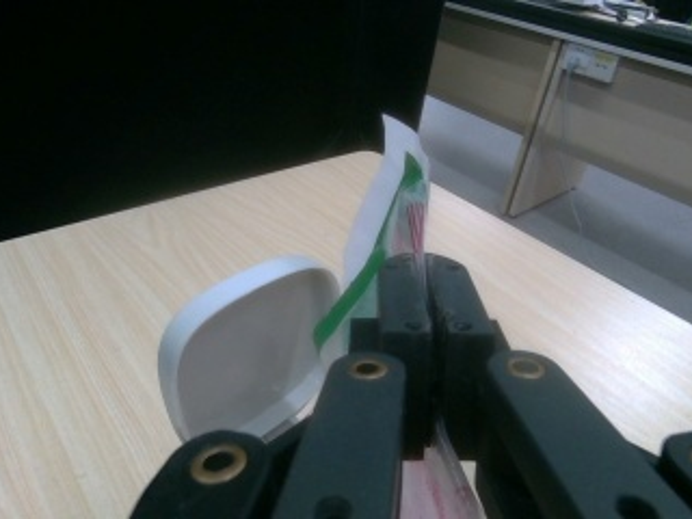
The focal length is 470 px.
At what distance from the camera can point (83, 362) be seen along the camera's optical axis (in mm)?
349

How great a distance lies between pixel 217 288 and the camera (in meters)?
0.156

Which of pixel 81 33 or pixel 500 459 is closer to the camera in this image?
pixel 500 459

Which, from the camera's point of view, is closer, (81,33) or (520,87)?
(81,33)

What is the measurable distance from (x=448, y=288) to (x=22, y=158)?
0.743 meters

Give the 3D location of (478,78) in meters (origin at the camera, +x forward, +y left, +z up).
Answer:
(1.820, -0.526, 0.713)

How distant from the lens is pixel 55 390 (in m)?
0.329

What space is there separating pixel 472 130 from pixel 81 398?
2.622m

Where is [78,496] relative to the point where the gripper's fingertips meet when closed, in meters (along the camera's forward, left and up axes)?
(0.163, 0.167, -0.128)

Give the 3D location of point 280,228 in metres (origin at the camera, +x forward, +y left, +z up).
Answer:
(0.512, 0.070, 0.034)

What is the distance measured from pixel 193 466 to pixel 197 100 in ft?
2.727

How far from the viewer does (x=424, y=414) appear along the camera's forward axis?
8.0 cm

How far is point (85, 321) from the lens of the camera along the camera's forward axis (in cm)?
38.2

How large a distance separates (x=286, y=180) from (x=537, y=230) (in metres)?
1.615

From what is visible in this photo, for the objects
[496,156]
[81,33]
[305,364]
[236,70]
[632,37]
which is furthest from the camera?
[496,156]

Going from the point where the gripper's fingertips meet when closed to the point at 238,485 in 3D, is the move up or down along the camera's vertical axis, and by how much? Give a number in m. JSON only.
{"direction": "down", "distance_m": 0.019}

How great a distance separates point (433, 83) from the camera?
78.27 inches

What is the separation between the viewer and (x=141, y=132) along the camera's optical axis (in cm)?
75.6

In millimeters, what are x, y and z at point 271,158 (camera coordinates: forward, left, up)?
(985, 152, 209)

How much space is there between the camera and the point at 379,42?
1071 mm

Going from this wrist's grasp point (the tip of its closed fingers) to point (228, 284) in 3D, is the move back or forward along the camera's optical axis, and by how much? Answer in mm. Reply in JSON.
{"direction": "forward", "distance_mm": 46}

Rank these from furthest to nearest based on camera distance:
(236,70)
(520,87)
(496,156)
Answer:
1. (496,156)
2. (520,87)
3. (236,70)

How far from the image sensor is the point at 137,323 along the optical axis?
0.384 meters

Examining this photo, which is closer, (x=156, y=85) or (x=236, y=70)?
(x=156, y=85)

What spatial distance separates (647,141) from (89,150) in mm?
1615

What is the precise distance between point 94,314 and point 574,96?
1692mm

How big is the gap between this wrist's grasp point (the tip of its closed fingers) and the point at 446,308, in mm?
25
